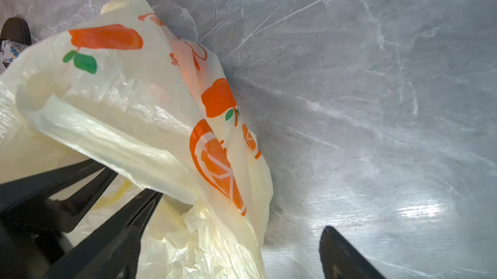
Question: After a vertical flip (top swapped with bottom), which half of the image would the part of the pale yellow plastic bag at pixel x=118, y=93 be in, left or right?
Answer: left

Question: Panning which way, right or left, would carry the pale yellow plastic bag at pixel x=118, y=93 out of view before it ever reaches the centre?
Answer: right

